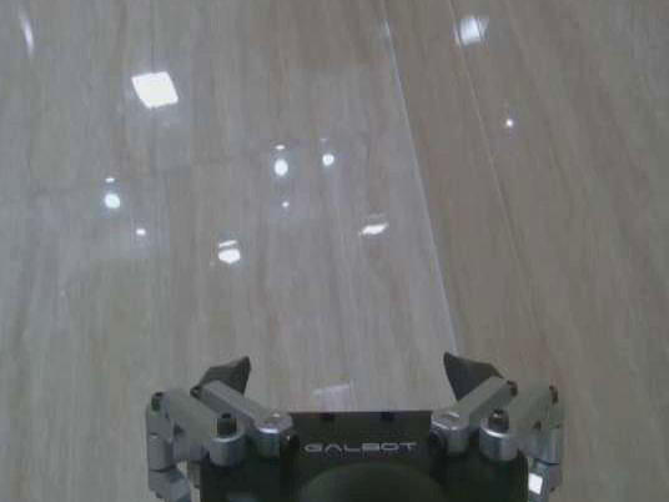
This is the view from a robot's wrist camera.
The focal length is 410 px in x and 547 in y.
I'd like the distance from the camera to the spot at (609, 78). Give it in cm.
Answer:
30.6
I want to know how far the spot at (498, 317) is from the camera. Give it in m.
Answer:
0.526
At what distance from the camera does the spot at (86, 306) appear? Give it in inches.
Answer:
23.8
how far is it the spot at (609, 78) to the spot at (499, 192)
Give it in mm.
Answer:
188
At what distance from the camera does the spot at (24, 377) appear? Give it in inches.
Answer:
22.7
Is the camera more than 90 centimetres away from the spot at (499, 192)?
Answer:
No
